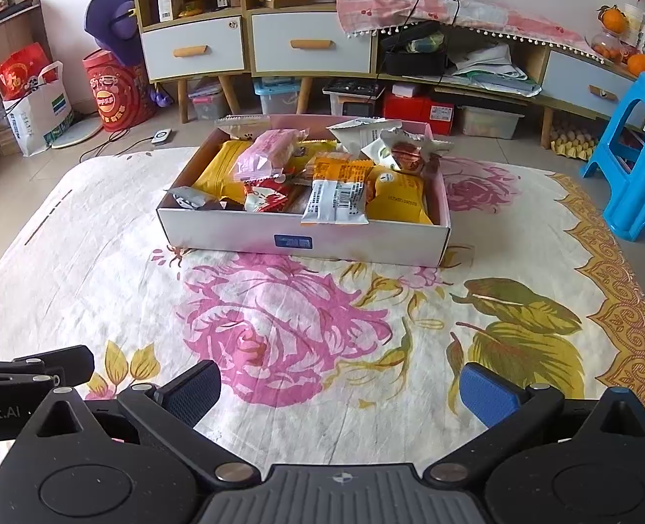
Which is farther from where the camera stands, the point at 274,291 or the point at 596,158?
the point at 596,158

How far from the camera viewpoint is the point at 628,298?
273mm

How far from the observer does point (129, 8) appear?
0.934 m

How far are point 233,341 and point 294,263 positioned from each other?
0.086 meters

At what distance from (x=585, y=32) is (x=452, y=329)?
1.452 meters

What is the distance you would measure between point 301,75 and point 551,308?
104.6 cm

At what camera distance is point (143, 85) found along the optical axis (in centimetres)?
122.8

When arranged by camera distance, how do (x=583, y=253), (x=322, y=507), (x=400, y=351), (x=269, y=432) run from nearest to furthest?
(x=322, y=507) < (x=269, y=432) < (x=400, y=351) < (x=583, y=253)

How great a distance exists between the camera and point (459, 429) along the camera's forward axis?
0.211 metres

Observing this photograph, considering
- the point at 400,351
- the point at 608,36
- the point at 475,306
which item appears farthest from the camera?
the point at 608,36

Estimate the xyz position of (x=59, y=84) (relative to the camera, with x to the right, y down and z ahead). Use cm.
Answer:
(-120.3, -81.0, 120.1)

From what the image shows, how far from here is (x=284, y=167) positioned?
0.338 metres

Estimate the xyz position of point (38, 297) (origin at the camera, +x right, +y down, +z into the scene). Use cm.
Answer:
(-30.3, 3.4, 30.3)

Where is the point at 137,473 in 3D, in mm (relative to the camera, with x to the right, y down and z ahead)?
(-33, 36, 50)

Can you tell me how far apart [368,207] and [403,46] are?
89.1 cm

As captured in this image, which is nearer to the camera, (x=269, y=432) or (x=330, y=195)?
(x=269, y=432)

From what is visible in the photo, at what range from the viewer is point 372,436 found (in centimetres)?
21.2

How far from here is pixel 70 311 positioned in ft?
0.953

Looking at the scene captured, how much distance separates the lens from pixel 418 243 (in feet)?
0.954

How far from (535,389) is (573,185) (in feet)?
1.501

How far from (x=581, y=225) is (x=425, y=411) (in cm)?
30.2

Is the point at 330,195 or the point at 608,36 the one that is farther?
the point at 608,36

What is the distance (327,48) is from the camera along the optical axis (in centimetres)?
98.0
